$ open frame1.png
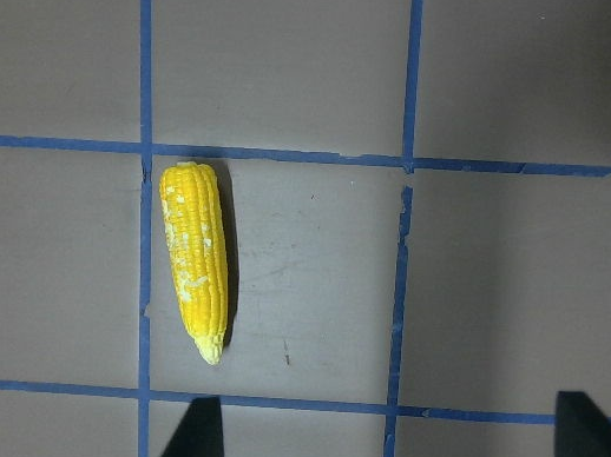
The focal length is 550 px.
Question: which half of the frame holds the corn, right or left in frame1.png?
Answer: left

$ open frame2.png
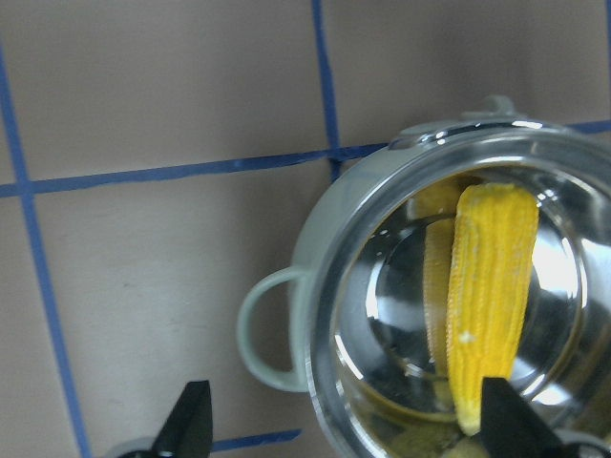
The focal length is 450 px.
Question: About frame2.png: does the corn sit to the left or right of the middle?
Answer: right

